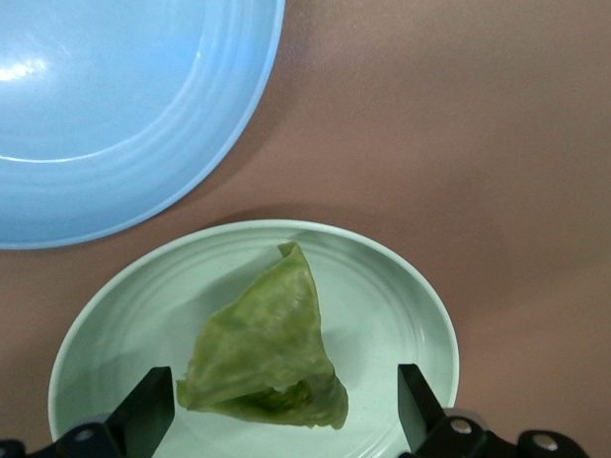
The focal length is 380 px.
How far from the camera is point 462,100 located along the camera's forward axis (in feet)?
0.59

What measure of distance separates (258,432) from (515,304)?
16.8cm

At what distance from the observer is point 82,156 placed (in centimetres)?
15.7

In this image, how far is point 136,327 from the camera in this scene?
183 millimetres

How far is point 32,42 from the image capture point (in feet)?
0.47

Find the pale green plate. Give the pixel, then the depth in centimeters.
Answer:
(388,300), 19.3 centimeters

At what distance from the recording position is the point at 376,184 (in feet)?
0.62

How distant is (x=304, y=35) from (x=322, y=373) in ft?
0.46

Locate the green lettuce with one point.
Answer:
[265, 353]

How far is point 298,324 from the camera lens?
150 mm

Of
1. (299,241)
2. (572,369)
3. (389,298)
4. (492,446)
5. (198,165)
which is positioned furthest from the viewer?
(572,369)

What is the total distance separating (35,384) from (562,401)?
321mm

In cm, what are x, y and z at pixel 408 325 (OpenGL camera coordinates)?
(5.3, -5.0, -19.6)

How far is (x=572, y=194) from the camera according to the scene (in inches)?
8.09

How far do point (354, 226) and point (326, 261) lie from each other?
0.085 ft

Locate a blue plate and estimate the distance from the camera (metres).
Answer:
(113, 112), 0.154 metres

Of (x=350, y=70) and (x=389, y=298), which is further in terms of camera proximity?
(x=389, y=298)

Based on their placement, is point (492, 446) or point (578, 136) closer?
point (492, 446)

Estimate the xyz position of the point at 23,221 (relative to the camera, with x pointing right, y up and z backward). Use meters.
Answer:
(-0.111, 0.003, -0.151)

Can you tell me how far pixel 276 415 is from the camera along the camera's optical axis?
0.16 meters
